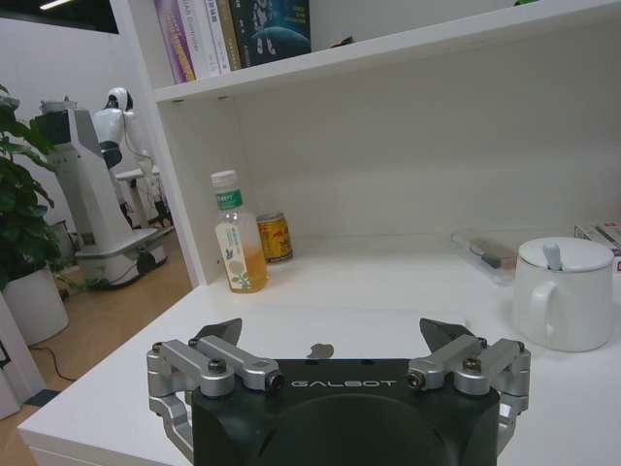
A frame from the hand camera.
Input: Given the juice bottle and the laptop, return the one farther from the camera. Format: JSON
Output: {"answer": "juice bottle"}
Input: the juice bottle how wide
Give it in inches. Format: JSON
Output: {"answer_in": 2.7}
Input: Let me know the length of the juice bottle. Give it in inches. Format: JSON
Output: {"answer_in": 8.0}
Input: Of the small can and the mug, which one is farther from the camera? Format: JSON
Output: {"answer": "small can"}
